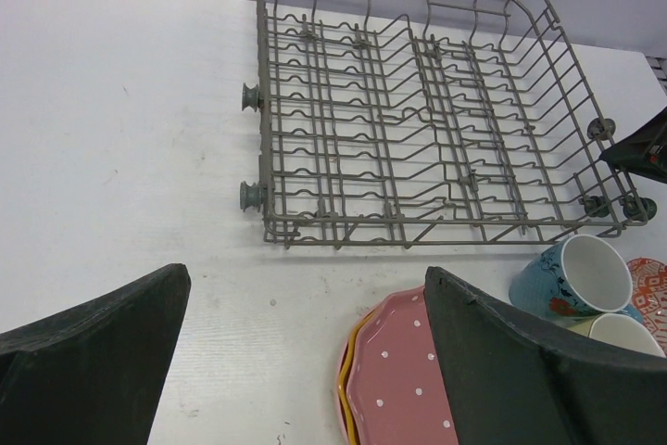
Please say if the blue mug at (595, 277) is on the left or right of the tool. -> right
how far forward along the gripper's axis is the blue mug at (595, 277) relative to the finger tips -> 0.150 m
